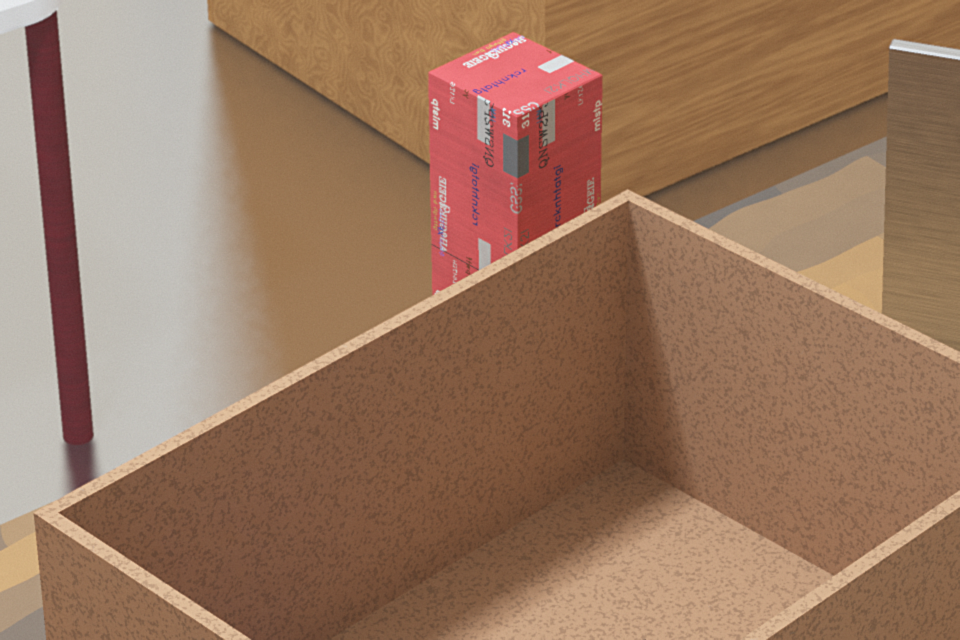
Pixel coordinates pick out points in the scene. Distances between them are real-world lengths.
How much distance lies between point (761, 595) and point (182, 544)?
32.5 centimetres

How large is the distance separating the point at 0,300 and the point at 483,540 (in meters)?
1.492

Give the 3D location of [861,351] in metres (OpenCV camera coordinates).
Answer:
(0.191, 0.016, 1.672)

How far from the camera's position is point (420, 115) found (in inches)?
132.88

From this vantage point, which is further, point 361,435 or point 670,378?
point 670,378

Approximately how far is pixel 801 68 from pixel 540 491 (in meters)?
1.670

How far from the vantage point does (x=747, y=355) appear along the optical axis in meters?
1.736

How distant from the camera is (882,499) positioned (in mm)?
1705

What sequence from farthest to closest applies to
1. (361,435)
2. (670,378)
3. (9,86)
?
(9,86), (670,378), (361,435)

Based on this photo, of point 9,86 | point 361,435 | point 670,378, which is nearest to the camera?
point 361,435

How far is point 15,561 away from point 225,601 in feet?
0.599

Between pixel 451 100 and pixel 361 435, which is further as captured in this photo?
pixel 451 100

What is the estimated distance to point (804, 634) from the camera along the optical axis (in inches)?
57.85

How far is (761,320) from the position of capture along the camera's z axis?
1717mm

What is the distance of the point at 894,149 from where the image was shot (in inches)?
72.06

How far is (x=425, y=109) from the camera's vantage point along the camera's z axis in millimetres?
3363

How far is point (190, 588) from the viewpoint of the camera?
63.71 inches

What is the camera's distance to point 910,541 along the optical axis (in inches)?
59.28

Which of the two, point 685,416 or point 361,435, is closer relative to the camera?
point 361,435

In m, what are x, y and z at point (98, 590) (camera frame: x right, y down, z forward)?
(-0.173, 0.123, 1.513)

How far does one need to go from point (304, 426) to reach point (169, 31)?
205.9 centimetres

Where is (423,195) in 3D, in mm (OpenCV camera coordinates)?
(-57, -125, 3349)

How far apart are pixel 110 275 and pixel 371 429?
158.8cm
